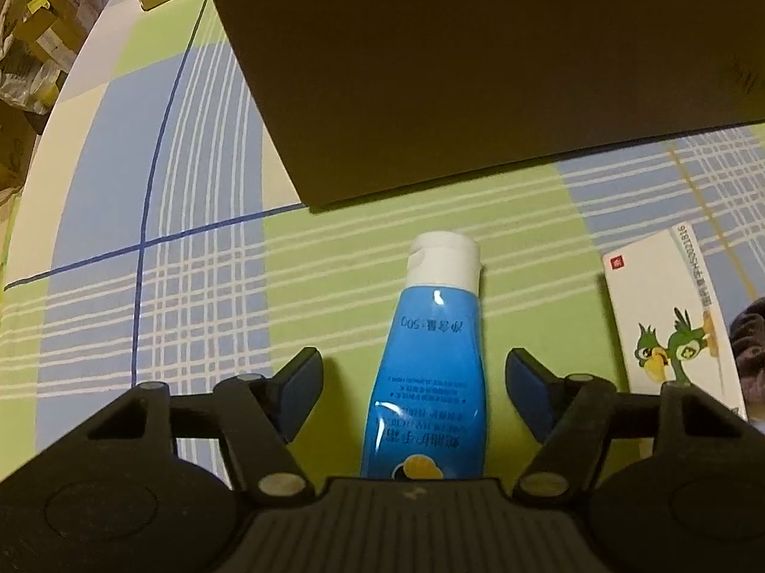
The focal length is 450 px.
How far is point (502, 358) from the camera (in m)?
0.170
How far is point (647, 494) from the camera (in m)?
0.053
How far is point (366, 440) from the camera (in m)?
0.141
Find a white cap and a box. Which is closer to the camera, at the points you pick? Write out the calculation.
White cap: pixel (441, 258), depth ≈ 16.4 cm
Box: pixel (404, 47), depth ≈ 13.9 cm
Depths: 13.9 < 16.4
Answer: box
